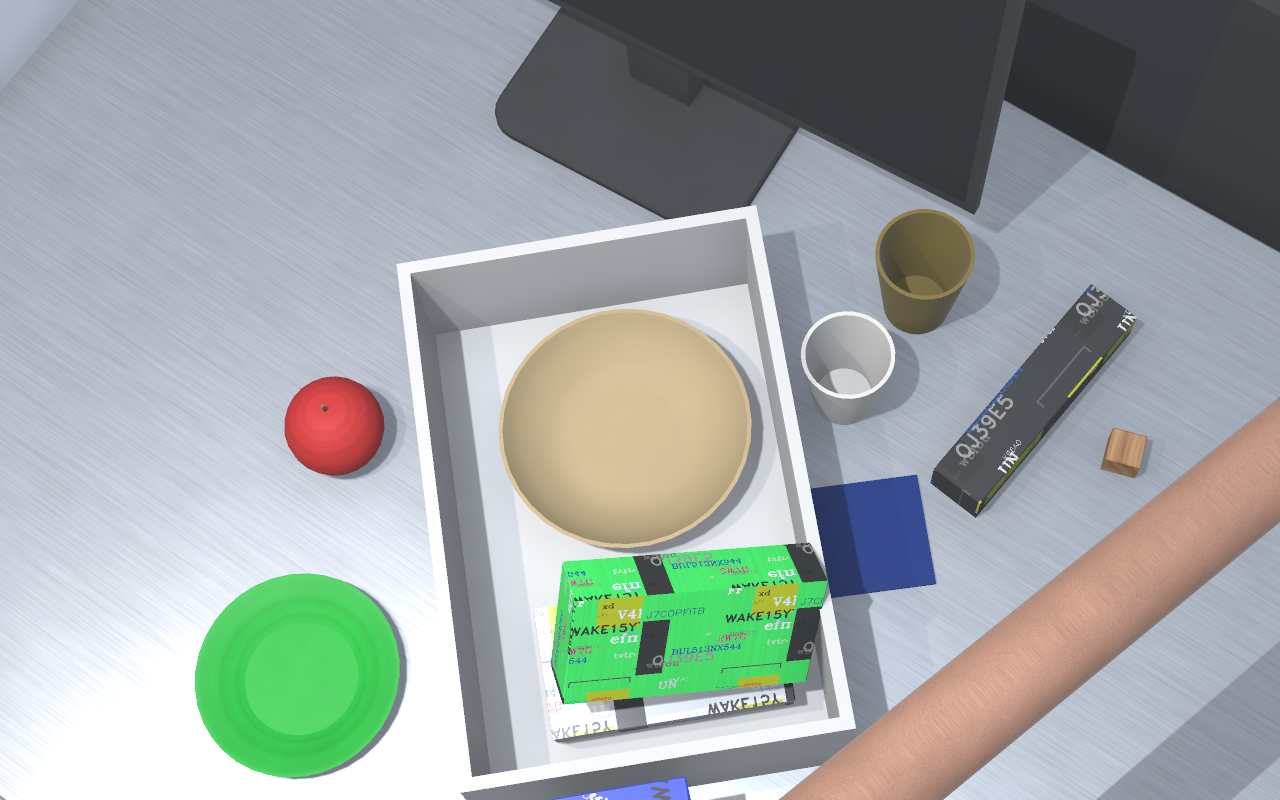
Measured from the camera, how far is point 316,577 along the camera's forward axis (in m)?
1.472

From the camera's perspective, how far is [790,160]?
5.205 feet

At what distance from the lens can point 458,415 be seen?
5.008 ft

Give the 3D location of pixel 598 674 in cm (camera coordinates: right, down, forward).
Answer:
(-2.7, 18.0, 132.5)

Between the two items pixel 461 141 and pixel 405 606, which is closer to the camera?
pixel 405 606

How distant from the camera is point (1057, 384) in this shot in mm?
1472

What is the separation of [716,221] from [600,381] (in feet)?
0.538

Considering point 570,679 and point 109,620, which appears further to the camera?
point 109,620

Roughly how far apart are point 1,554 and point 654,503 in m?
0.490

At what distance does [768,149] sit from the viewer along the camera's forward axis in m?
1.580

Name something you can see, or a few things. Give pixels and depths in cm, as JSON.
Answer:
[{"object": "cup", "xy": [847, 365], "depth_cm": 151.5}, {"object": "plate", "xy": [297, 675], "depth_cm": 146.4}]

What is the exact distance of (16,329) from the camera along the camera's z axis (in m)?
1.576

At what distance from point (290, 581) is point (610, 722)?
0.262 m

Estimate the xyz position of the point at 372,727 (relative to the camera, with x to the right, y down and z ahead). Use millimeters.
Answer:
(-189, 232, 1433)

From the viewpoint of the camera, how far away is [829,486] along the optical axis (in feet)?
4.890

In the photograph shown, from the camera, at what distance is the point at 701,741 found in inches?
51.71

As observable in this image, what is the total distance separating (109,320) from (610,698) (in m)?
0.526
